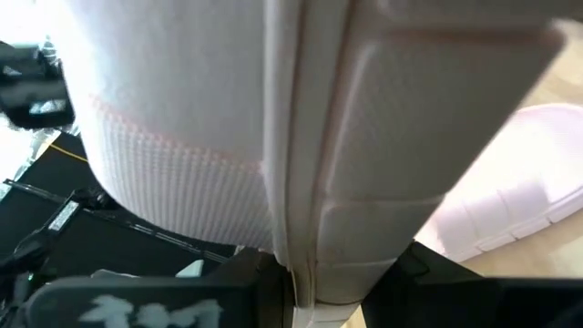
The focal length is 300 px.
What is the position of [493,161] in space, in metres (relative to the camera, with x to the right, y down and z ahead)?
(0.143, -0.004, 0.209)

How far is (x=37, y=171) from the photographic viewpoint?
210.0 cm

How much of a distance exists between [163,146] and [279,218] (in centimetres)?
2.8

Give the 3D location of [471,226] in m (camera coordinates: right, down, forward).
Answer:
(0.123, 0.041, 0.202)

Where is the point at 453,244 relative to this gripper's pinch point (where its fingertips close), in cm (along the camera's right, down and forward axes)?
(10.4, 3.7, 9.9)

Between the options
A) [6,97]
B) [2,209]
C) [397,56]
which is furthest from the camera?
[2,209]

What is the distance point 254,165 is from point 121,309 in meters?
0.032

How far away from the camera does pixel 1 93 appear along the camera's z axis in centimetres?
17.6

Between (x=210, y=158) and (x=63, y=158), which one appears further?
(x=63, y=158)

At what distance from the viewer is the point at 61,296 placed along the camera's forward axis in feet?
0.116

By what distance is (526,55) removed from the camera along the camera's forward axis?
0.149ft

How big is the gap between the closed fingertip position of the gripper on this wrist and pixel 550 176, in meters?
0.196

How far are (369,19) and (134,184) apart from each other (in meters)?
0.057

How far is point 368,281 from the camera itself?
76 mm

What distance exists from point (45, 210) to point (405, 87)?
2.620m

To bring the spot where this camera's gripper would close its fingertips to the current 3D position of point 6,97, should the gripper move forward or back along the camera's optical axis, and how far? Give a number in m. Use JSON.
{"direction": "forward", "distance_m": 0.069}

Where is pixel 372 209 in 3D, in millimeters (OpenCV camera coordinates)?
(17, 9, 61)

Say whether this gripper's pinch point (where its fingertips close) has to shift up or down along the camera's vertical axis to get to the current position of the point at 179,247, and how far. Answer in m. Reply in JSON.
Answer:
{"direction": "down", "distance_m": 0.643}

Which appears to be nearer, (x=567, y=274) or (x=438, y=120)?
(x=438, y=120)

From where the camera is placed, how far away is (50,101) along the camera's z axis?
0.625ft

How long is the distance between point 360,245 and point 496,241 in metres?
0.193

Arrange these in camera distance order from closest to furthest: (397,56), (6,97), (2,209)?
(397,56) → (6,97) → (2,209)

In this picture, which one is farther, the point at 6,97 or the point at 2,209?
the point at 2,209

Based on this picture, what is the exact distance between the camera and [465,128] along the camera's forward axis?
0.170 feet

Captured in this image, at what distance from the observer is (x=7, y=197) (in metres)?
1.943

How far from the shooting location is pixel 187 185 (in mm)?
63

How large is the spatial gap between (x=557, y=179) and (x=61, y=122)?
340 mm
